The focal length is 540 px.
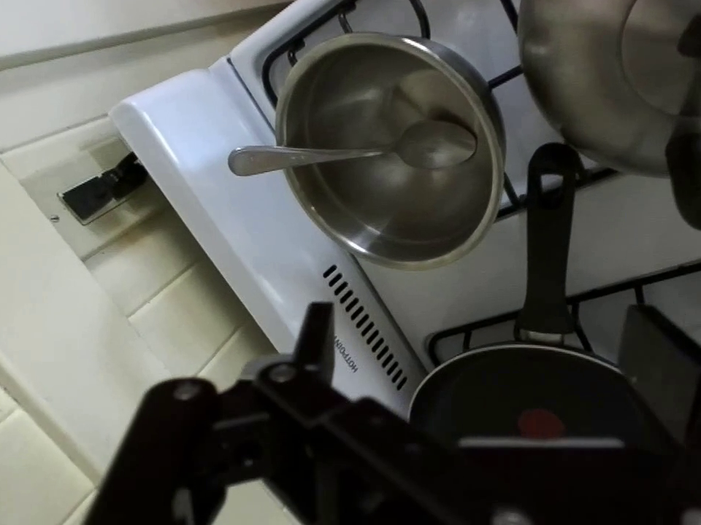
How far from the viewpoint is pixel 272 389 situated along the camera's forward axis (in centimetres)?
11.0

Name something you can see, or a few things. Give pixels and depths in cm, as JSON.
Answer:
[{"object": "spoon", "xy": [439, 144], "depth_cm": 42.7}, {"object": "smaller silver bowl", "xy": [407, 240], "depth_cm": 41.5}, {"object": "dark pan", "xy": [486, 386], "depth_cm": 51.5}]

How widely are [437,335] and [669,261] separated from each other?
229 millimetres

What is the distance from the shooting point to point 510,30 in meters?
0.409

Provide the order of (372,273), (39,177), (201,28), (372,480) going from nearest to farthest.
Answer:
1. (372,480)
2. (39,177)
3. (372,273)
4. (201,28)

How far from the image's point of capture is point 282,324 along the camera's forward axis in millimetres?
480

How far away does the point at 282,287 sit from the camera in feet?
1.593

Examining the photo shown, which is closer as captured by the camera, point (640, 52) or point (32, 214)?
point (640, 52)

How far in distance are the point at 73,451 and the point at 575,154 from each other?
399 mm

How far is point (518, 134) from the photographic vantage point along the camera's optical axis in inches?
17.34

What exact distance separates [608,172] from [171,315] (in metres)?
0.410

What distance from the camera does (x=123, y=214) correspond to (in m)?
0.506

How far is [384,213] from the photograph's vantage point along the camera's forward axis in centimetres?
43.8

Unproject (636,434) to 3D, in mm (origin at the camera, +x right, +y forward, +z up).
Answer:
(266, 488, -161)

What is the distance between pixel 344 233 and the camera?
42.2 centimetres

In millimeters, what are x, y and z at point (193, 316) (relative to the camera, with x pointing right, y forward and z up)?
(-154, 535, -54)

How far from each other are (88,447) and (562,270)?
14.22 inches

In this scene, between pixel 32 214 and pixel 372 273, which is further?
pixel 372 273
